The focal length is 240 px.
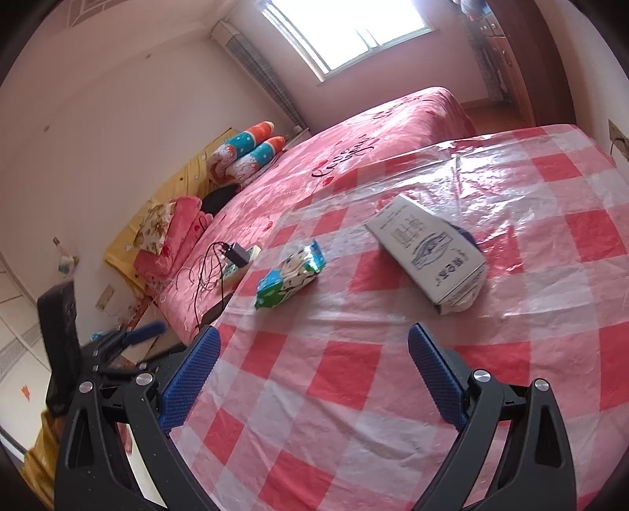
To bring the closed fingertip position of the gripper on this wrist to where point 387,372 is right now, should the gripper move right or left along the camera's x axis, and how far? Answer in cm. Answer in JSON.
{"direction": "right", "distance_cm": 5.1}

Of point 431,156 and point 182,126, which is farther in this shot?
point 182,126

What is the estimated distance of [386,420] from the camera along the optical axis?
133 mm

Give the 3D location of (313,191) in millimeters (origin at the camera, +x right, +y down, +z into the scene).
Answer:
(-12, -238, 811)

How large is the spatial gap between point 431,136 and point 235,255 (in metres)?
0.757

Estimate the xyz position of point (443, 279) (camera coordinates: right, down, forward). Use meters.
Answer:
(0.092, 0.014, 0.159)

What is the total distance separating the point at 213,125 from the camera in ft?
7.242

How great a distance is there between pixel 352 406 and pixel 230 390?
0.159 metres

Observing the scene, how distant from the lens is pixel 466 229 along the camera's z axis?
20.0 centimetres

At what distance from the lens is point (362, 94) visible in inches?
84.18

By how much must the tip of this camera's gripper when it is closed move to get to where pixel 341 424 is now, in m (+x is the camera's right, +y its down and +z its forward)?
(0.017, 0.085, 0.020)

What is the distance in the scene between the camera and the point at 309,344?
22.7 cm

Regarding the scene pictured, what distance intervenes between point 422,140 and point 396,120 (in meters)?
0.313

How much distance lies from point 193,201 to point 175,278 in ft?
2.075

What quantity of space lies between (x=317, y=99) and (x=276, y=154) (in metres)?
1.046

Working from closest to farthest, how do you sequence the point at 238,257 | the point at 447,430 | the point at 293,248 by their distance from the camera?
the point at 447,430, the point at 293,248, the point at 238,257

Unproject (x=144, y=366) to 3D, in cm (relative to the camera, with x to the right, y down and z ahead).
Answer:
(-14.6, 8.9, 15.1)

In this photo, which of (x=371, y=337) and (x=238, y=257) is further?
(x=238, y=257)

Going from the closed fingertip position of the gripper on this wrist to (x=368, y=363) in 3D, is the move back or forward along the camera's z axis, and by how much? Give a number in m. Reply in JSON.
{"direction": "forward", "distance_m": 0.046}

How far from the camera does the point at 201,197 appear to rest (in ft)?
6.819

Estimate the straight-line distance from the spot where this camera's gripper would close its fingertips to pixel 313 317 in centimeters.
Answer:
12.5

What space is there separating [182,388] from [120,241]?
2269 millimetres

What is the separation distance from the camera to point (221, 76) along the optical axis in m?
2.183

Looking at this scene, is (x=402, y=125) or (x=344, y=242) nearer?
(x=344, y=242)

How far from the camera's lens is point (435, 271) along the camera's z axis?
16.7cm

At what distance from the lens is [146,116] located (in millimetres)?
1669

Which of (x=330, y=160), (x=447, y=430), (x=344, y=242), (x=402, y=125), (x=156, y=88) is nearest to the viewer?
(x=447, y=430)
